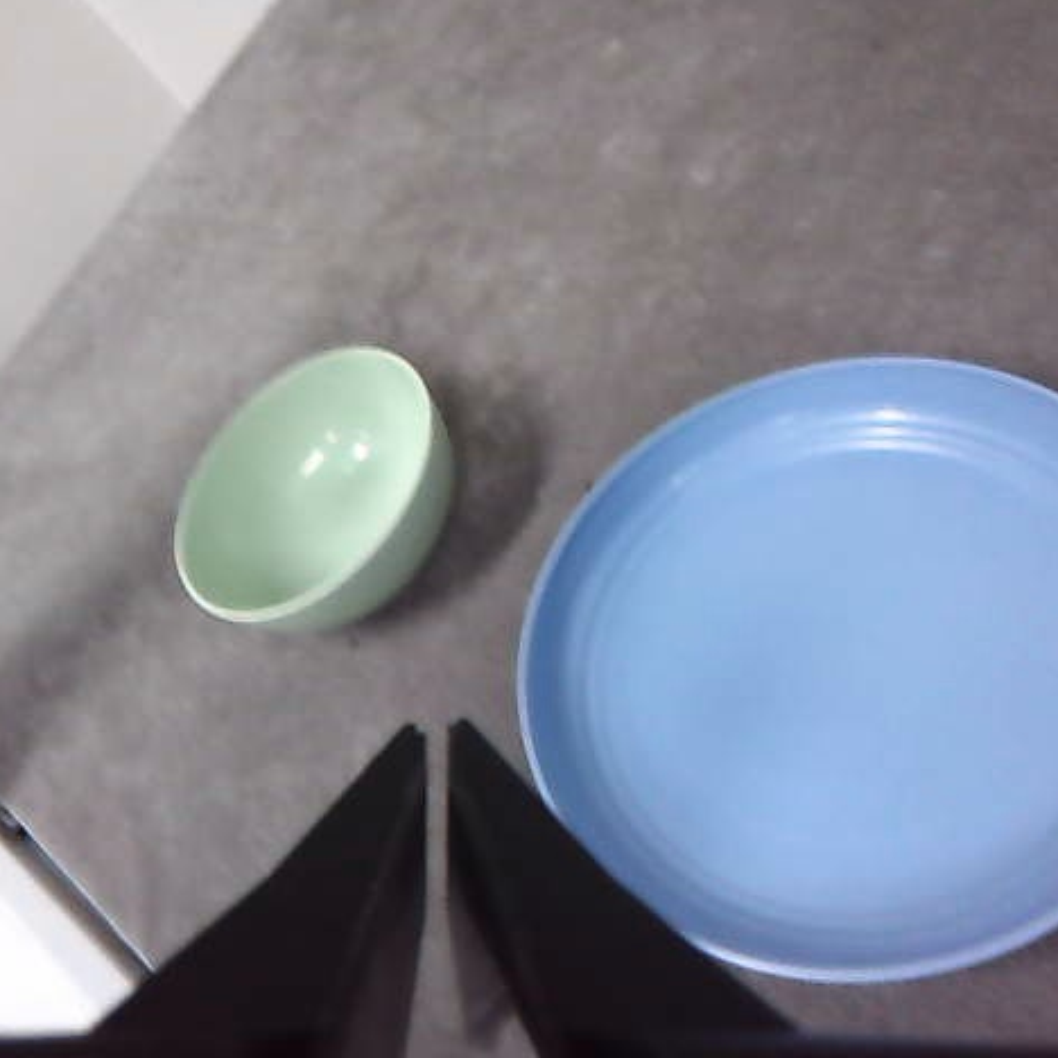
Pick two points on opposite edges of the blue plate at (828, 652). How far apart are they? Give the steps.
Physical size ≈ 19.5 cm
Endpoints: (828, 365), (828, 980)
Size in pixels = 980 - 365 = 615 px
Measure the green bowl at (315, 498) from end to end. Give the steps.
Physical size ≈ 13.0 cm
Endpoints: (208, 609), (425, 392)
Size in pixels = √((425 - 208)² + (609 - 392)²) = 307 px
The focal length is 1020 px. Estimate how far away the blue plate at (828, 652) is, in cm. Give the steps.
Distance = focal length · physical size / size in pixels = 1020 · 19.5 / 615 = 32.3 cm
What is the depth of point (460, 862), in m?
0.10
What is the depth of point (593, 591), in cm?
37.1
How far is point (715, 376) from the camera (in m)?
0.41
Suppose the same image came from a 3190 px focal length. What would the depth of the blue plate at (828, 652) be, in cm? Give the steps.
Distance = focal length · physical size / size in pixels = 3190 · 19.5 / 615 = 101.1 cm
